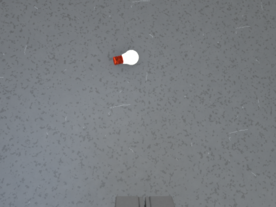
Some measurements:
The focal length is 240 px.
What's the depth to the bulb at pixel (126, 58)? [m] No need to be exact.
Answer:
Its depth is about 0.32 meters.
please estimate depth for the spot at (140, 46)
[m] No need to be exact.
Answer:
That's 0.35 meters.
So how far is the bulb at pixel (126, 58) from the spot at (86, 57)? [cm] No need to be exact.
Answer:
6 centimeters
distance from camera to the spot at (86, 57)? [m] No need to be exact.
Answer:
Looks like 0.33 meters.
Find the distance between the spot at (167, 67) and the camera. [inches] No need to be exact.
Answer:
Estimated at 14 inches.
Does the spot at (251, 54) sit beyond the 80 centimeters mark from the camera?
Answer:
No.
